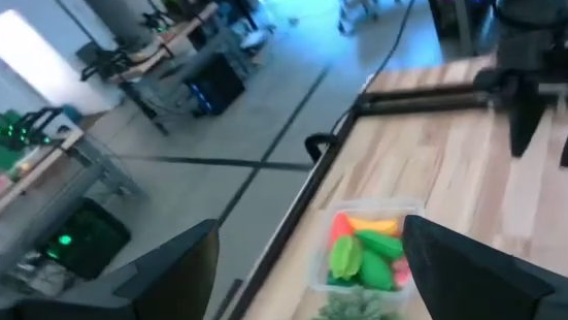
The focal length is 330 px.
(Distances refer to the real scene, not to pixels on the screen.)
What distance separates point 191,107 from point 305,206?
3.413 m

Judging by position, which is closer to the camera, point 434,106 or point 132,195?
point 434,106

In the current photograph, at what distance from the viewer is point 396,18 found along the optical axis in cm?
320.5

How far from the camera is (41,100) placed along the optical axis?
3968 millimetres

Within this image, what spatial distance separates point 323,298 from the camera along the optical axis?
21.94 inches

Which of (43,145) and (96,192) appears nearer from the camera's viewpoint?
(43,145)

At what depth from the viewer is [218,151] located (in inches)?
120.49

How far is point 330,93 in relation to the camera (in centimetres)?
281.9

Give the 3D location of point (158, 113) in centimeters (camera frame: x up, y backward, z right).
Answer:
(55.0, -391.7, -148.1)

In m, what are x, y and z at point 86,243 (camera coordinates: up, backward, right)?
(-0.641, -2.515, -1.533)

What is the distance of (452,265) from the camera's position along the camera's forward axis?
79 millimetres

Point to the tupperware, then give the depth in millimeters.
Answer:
(367, 250), 533 millimeters

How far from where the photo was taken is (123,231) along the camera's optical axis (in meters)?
2.700

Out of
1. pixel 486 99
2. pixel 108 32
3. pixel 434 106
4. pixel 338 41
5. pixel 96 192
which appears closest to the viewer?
pixel 486 99

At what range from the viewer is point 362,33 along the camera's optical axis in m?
3.330

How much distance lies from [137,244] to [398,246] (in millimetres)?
2557

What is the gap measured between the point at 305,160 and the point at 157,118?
7.757 feet

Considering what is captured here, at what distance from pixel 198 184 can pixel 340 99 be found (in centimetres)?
136.0
